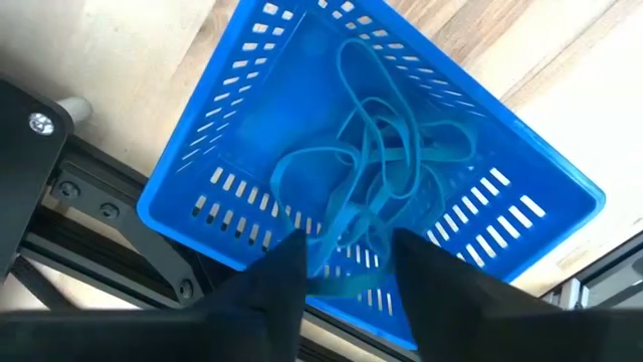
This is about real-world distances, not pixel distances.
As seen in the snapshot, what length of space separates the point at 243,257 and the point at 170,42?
0.103 metres

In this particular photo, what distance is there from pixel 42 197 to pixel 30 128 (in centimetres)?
3.9

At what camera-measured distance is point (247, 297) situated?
0.200 feet

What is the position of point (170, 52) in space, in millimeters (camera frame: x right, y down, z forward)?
(-71, -61, 149)

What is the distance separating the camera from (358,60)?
0.490 feet

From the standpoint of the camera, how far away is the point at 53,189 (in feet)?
0.508

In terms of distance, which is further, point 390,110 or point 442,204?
point 442,204

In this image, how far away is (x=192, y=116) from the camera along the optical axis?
0.346 feet

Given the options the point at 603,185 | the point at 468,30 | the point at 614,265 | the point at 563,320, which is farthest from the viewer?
the point at 614,265

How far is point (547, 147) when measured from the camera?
4.70 inches

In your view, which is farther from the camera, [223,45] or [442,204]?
[442,204]

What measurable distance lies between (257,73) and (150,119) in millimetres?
64

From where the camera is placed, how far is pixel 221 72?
10.2 cm

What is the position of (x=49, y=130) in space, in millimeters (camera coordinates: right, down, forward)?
(-119, -23, 140)

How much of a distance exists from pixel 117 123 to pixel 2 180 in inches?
2.17

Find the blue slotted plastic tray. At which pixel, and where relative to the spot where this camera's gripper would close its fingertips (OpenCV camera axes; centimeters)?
[251,191], offset (-4.9, -1.5, 6.4)

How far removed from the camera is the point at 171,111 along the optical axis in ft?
0.533

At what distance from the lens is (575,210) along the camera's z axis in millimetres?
132
